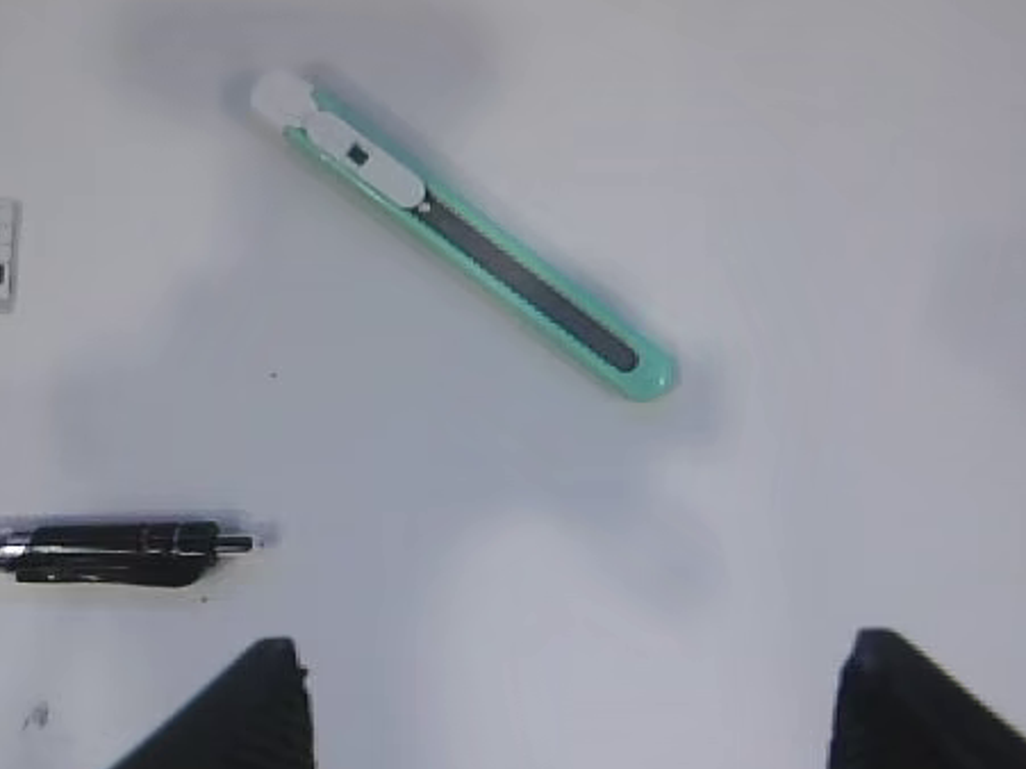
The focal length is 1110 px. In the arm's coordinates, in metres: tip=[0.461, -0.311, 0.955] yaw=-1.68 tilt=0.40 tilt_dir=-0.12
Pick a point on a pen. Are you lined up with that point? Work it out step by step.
Pen: at (126, 553)
Spot straight below the gripper: (551, 513)
Gap right in the picture ≈ -0.104 m
Gap up in the picture ≈ -0.007 m
Picture right, in the arm's axes = (cos(yaw), sin(yaw)) = (cos(-1.68), sin(-1.68)) = (-0.109, -0.994)
Picture up, in the arm's axes = (-sin(yaw), cos(yaw)) = (0.994, -0.109)
Move = gap right × picture right + gap up × picture up = -0.104 × (-0.109, -0.994) + (-0.007) × (0.994, -0.109) = (0.004, 0.104) m
Target = tip + move = (0.461, -0.311) + (0.004, 0.104) = (0.465, -0.207) m
Distance to move = √(0.004² + 0.104²) = 0.104 m
Lined up (within 0.02 m)? 0.104 ≥ 0.02, so no
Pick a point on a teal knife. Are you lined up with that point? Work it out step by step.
Teal knife: at (312, 121)
Spot straight below the gripper: (551, 513)
Gap right in the picture ≈ -0.059 m
Gap up in the picture ≈ 0.099 m
Picture right, in the arm's axes = (cos(yaw), sin(yaw)) = (cos(-1.68), sin(-1.68)) = (-0.109, -0.994)
Picture up, in the arm's axes = (-sin(yaw), cos(yaw)) = (0.994, -0.109)
Move = gap right × picture right + gap up × picture up = -0.059 × (-0.109, -0.994) + 0.099 × (0.994, -0.109) = (0.105, 0.048) m
Target = tip + move = (0.461, -0.311) + (0.105, 0.048) = (0.566, -0.263) m
Distance to move = √(0.105² + 0.048²) = 0.115 m
Lined up (within 0.02 m)? 0.115 ≥ 0.02, so no
